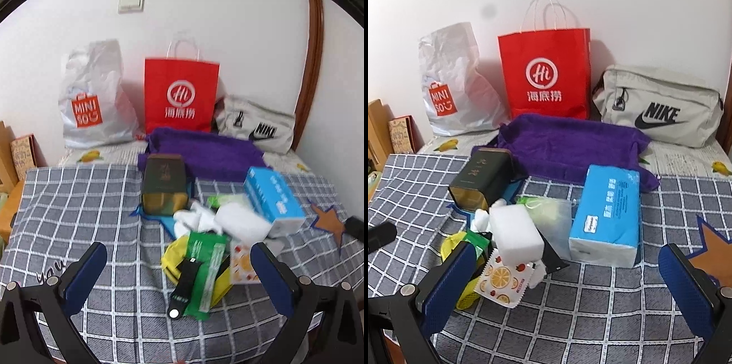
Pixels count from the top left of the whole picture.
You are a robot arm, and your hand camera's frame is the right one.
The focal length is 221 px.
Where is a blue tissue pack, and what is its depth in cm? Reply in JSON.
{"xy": [606, 217], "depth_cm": 28.5}
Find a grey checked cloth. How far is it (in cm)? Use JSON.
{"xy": [598, 314], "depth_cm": 23.8}
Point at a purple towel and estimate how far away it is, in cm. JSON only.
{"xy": [569, 149], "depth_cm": 51.8}
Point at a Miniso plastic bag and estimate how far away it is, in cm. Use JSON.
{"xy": [455, 95], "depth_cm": 49.9}
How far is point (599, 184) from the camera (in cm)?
33.7
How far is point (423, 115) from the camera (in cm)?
78.3
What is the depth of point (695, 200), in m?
0.370
